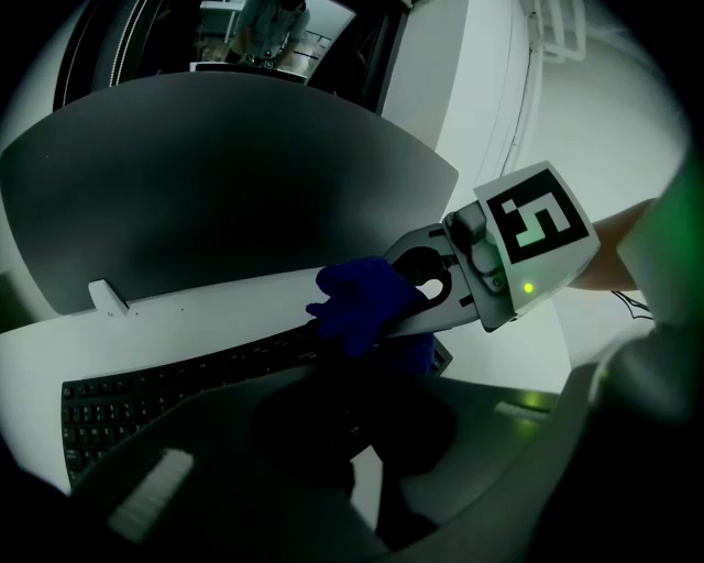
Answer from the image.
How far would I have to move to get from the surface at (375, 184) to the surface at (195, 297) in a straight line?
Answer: About 31.2cm apart.
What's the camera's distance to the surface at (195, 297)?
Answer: About 17.9cm from the camera.
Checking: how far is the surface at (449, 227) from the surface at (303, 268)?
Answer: 22.3cm
